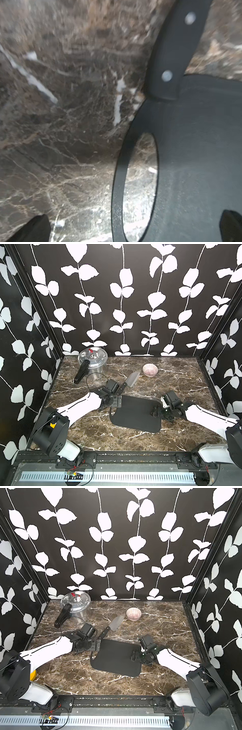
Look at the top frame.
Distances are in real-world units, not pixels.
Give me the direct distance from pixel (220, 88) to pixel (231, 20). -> Estimated: 5.9 cm.
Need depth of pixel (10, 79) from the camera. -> Estimated at 15.4 cm.
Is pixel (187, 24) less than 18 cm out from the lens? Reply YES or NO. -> YES
